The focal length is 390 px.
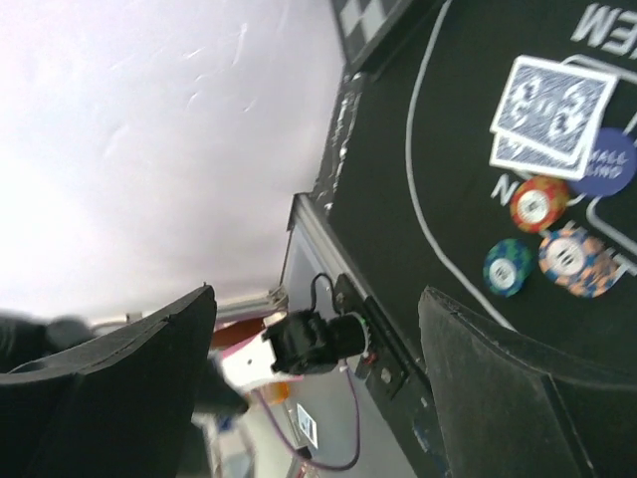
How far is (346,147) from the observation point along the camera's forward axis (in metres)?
0.589

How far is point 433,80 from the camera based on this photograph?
41.5 centimetres

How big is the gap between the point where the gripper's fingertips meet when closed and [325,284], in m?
0.565

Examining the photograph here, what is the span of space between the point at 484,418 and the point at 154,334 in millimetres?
81

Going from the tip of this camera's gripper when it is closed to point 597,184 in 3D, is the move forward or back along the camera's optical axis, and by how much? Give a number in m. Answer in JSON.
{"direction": "forward", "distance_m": 0.127}

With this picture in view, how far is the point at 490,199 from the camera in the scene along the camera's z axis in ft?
1.200

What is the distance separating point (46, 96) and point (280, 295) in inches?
23.13

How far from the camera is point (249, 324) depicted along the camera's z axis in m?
0.949

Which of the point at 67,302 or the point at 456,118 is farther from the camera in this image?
the point at 67,302

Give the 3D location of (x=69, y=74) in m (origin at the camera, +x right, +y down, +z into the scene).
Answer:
(-0.320, -0.216, 0.494)

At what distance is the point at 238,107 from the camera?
1.994 feet

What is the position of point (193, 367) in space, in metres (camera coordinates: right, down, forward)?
(-0.040, 0.039, 0.123)

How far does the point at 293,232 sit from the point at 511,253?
1.770 feet

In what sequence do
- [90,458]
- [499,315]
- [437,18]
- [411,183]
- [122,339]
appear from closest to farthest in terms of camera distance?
[90,458] → [122,339] → [499,315] → [437,18] → [411,183]

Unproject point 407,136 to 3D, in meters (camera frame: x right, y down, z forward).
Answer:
(0.105, -0.125, 0.461)

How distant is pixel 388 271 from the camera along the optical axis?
52.9 centimetres

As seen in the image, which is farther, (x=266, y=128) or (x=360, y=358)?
(x=266, y=128)

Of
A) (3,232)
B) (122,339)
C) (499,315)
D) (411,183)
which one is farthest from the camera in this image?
(3,232)

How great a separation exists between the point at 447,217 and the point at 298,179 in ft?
1.277

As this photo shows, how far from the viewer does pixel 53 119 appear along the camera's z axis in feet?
1.713

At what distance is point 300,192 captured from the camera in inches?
30.54

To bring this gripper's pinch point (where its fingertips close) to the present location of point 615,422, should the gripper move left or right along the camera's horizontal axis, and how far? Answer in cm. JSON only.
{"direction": "right", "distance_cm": 4.1}

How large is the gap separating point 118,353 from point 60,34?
540 mm

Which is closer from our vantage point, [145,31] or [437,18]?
[437,18]

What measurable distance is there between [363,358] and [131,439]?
54.7 centimetres

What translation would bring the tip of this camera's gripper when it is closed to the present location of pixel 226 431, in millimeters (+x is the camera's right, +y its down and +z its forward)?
(-59, 103, 103)

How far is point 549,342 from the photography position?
327 mm
